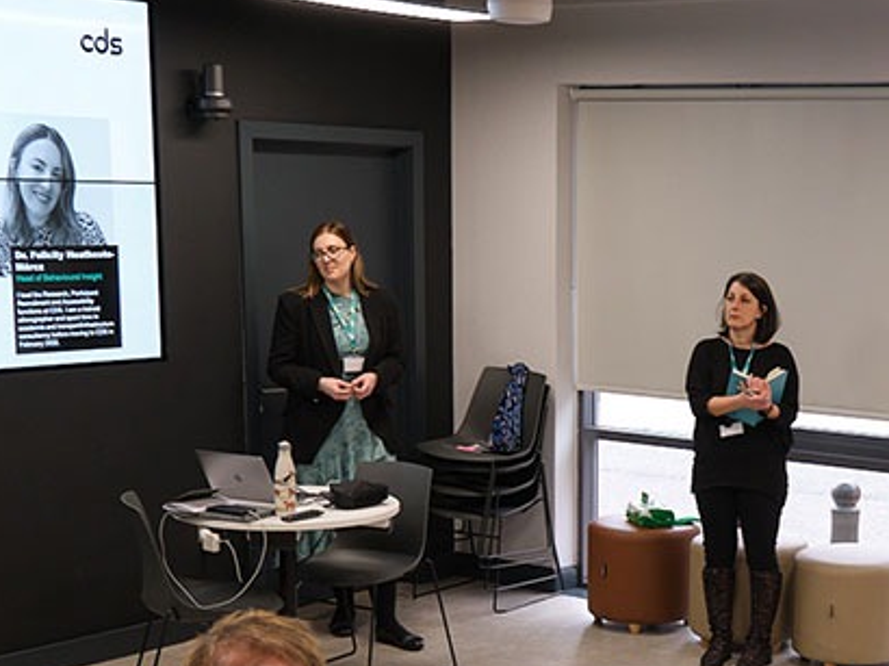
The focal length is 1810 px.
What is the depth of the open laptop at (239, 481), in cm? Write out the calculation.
Endpoints: (201, 473), (272, 482)
Actual span ≈ 26.1 cm
Apparent span = √((272 - 201)² + (482 - 473)²) = 72 px
Depth = focal length · actual span / apparent span = 1810 · 26.1 / 72 = 656.1 cm
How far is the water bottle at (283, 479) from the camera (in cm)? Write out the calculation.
Endpoints: (284, 441), (286, 516)
Actual span ≈ 26.9 cm
Apparent span = √((286 - 284)² + (516 - 441)²) = 75 px
Depth = focal length · actual span / apparent span = 1810 · 26.9 / 75 = 649.2 cm
